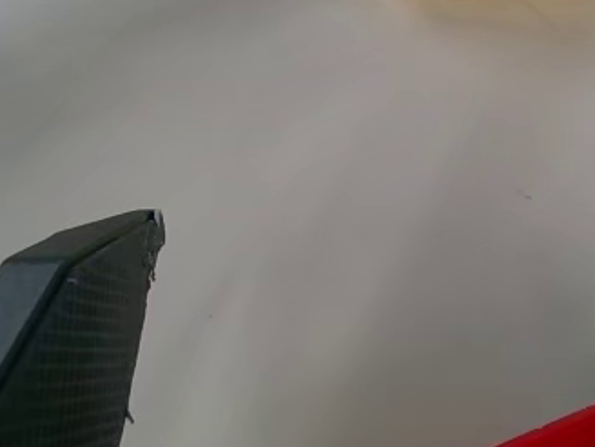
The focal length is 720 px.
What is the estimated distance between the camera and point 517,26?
361 mm

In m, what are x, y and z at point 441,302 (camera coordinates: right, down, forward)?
(0.046, 0.025, 0.230)

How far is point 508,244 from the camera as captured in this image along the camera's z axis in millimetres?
248

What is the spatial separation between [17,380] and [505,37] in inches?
13.13

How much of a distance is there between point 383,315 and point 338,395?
0.032 meters

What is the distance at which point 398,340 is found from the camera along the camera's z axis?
0.220 m

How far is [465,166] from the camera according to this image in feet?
0.916

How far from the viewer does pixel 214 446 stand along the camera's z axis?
7.73 inches

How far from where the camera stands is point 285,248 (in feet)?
0.813

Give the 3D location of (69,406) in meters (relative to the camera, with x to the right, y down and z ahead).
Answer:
(-0.022, 0.018, 0.075)

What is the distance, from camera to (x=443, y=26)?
1.182 ft

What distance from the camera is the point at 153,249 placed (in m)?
0.105

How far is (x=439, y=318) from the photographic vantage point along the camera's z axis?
0.738 ft

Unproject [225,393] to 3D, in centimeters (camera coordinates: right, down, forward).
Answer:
(-2.0, 4.7, 20.8)

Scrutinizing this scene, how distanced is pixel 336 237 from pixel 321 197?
2.2 cm

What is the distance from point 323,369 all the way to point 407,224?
0.068m

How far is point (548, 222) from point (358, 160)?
0.077 metres
